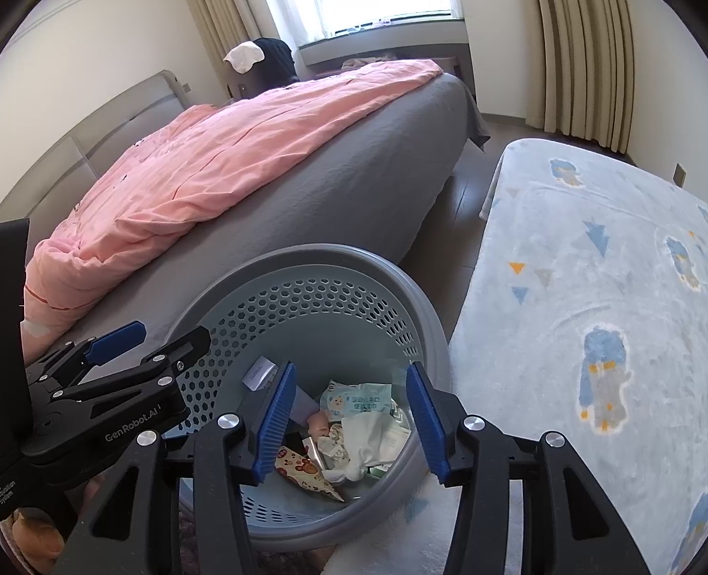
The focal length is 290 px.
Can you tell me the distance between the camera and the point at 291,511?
0.648 feet

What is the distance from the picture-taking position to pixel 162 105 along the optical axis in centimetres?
146.4

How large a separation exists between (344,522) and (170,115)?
2470mm

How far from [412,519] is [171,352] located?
16.5cm

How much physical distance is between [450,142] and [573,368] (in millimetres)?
780

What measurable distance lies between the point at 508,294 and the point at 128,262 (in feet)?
1.384

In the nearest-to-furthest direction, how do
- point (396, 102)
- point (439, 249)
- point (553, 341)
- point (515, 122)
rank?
1. point (553, 341)
2. point (396, 102)
3. point (439, 249)
4. point (515, 122)

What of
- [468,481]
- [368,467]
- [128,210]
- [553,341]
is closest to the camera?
[468,481]

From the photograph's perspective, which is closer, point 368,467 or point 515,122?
point 368,467

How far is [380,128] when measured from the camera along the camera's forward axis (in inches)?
19.24

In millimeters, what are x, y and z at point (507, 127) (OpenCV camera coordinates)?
(992, -1048, 1446)

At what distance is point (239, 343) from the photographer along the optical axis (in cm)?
31.4

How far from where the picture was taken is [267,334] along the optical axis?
0.334 metres

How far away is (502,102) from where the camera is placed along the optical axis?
139.1cm

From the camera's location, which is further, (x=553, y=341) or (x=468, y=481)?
(x=553, y=341)

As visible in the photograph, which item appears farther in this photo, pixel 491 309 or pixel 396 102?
pixel 396 102

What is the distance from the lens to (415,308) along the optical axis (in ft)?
0.639

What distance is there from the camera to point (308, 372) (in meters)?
0.384

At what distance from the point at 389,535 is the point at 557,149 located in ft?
1.772

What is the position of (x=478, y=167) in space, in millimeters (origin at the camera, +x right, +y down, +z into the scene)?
(599, -582, 1201)

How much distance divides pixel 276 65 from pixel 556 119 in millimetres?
1784

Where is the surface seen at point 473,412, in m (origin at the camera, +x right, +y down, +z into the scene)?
(0.075, 0.078, 0.156)

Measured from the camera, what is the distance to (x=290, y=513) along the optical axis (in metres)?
0.187
